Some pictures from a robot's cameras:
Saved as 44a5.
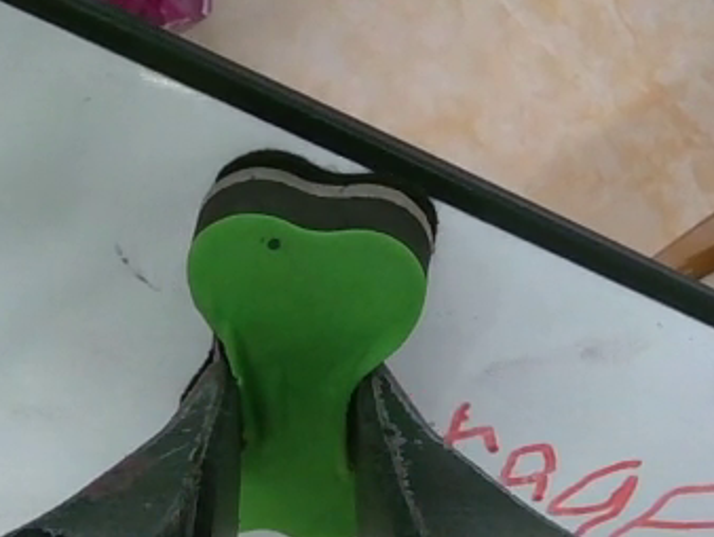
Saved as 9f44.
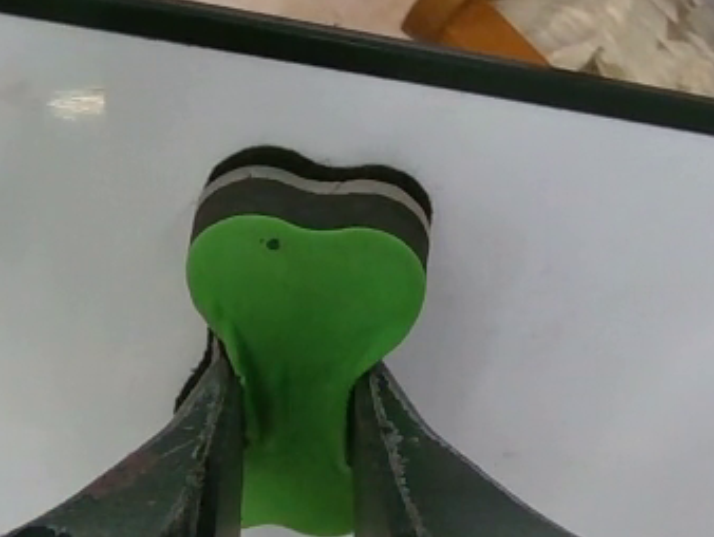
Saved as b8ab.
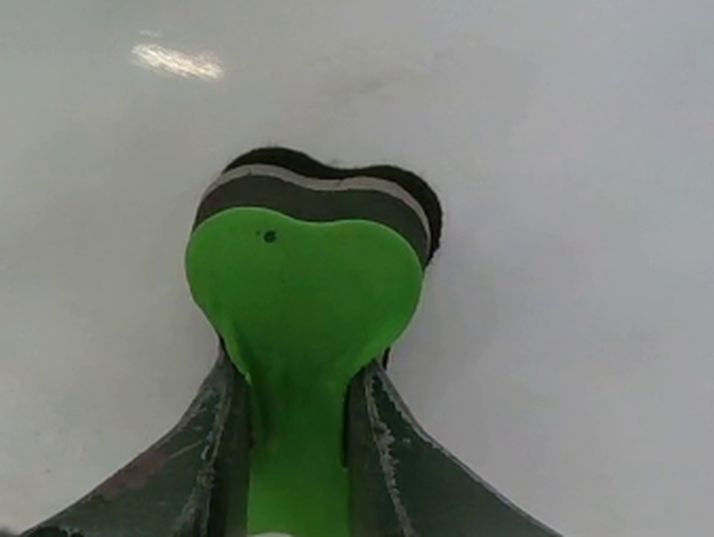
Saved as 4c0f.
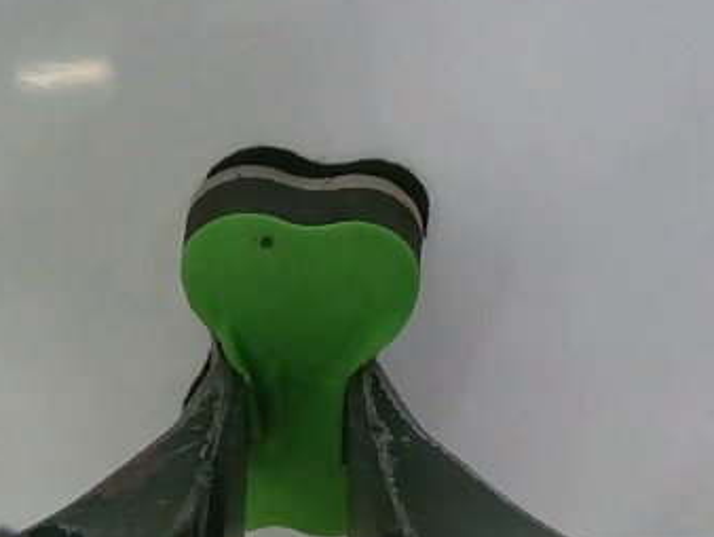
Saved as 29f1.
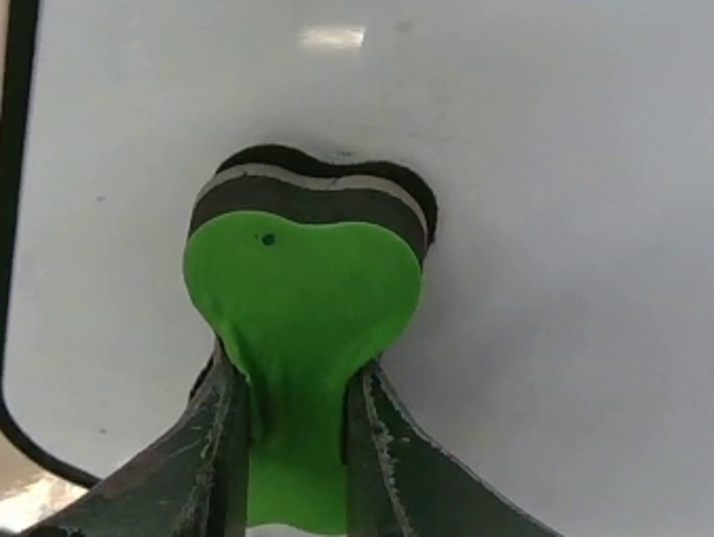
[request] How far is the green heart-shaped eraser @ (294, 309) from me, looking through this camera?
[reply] 12.6 cm
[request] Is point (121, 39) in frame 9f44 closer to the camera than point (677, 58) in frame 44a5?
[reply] Yep
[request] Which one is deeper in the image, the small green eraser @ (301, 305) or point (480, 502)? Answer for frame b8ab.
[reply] The small green eraser @ (301, 305)
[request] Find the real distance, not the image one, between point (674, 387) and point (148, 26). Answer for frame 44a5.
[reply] 11.7 cm
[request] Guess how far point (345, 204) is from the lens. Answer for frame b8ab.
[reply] 12.4 cm
